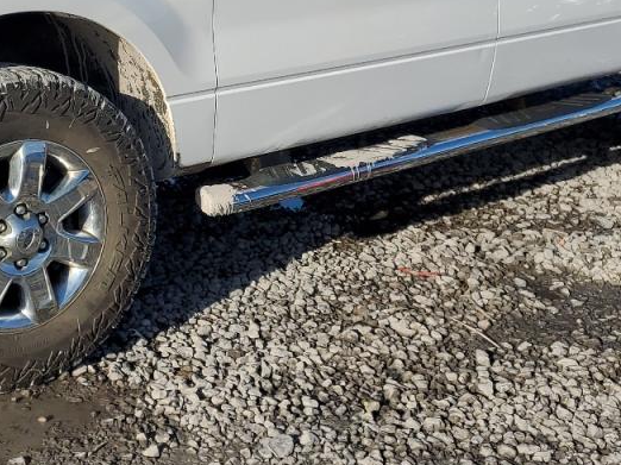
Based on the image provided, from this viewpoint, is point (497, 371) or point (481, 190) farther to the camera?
point (481, 190)

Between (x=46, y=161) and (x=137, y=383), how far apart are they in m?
0.73

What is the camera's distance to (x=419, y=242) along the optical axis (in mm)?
4867

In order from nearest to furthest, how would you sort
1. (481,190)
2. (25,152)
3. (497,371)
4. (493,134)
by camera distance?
1. (25,152)
2. (497,371)
3. (493,134)
4. (481,190)

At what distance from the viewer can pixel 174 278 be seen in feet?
14.2

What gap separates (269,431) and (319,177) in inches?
38.1

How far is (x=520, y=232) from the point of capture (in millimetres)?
5079

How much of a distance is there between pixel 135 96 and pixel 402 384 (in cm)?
118

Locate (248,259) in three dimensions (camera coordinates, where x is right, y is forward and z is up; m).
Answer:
(-0.24, 4.56, -0.10)

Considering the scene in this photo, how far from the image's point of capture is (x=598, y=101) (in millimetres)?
5366

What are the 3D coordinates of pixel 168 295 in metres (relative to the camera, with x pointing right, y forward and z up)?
(-0.49, 4.17, -0.22)

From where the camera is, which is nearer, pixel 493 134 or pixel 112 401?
pixel 112 401

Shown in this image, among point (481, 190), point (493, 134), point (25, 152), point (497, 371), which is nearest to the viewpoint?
point (25, 152)

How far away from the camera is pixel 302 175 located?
398 cm

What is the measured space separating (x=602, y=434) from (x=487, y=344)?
0.60 m

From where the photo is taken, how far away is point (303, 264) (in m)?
4.55

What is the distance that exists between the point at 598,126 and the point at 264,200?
3.68 meters

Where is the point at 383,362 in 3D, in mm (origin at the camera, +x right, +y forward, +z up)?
(220, 3813, -395)

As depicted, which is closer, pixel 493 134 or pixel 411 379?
pixel 411 379

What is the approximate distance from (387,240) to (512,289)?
59cm

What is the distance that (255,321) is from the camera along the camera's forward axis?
13.2 feet

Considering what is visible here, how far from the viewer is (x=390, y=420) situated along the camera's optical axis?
3.46 meters

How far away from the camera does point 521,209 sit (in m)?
5.38
